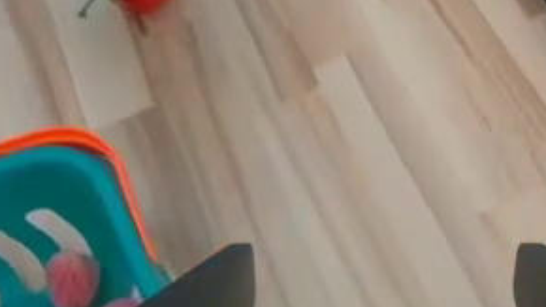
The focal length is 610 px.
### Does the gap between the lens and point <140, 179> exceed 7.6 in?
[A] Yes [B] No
A

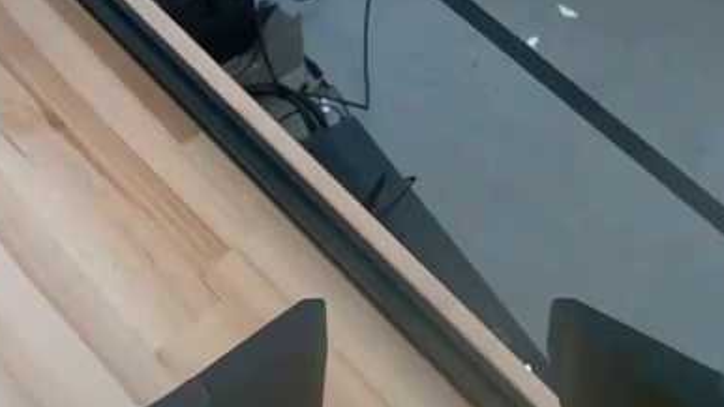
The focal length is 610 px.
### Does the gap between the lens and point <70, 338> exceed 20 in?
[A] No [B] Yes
A

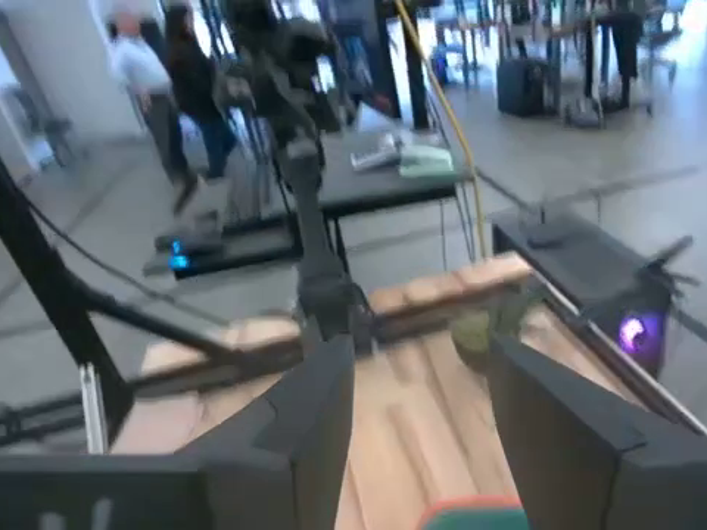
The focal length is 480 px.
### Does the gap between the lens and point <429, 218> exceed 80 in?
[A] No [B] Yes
B

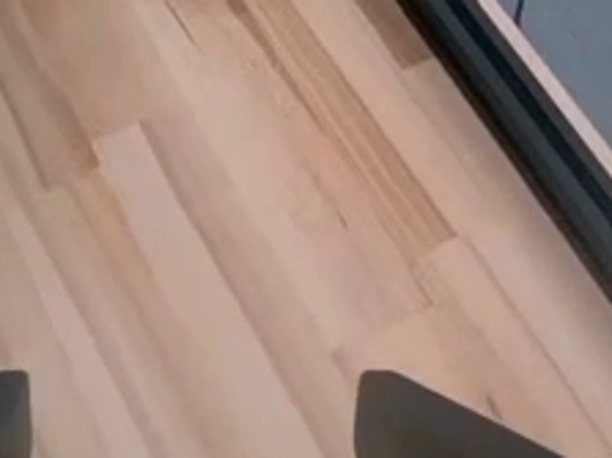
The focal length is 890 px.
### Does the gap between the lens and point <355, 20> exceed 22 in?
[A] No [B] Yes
A

